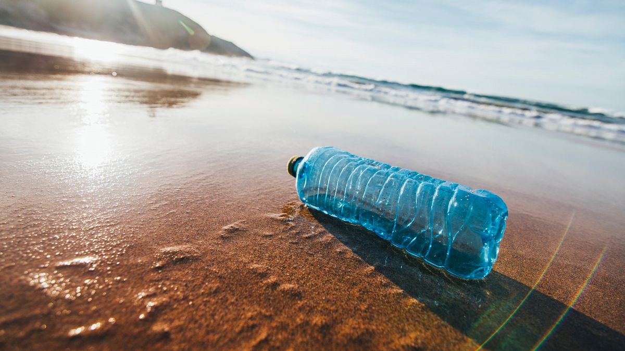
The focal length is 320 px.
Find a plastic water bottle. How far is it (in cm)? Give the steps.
Position in the image: (406, 208)
Edge pixels: (288, 165), (498, 245)
Apparent size = √((498 − 288)² + (245 − 165)²) = 225 px
True size ≈ 27.0 cm
Distance = focal length × true size / apparent size = 320 × 27.0 / 225 = 38.4 cm
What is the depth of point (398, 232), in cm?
38.4
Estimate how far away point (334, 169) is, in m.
0.449
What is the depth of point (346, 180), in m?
0.436
